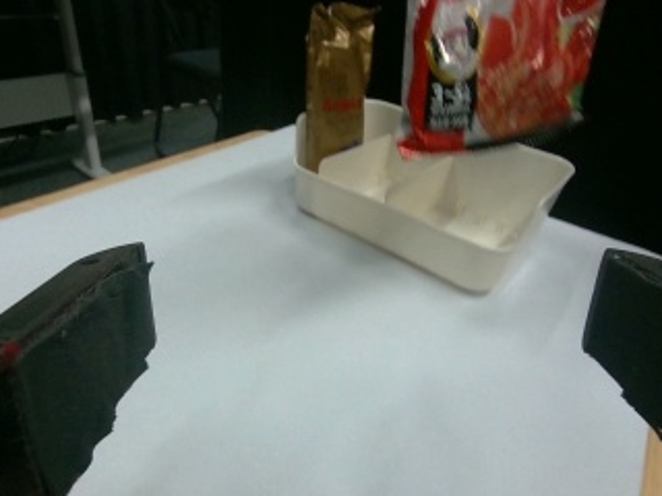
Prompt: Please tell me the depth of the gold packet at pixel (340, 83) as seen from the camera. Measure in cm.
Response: About 42.4 centimetres from the camera.

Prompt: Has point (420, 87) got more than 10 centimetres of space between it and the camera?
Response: yes

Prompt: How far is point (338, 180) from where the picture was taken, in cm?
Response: Roughly 44.7 centimetres from the viewpoint.

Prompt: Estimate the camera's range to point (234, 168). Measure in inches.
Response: Its depth is about 21.1 inches.

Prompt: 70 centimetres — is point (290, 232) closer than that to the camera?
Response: yes

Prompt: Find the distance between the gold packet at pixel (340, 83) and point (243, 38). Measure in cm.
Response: About 103.4 centimetres apart.

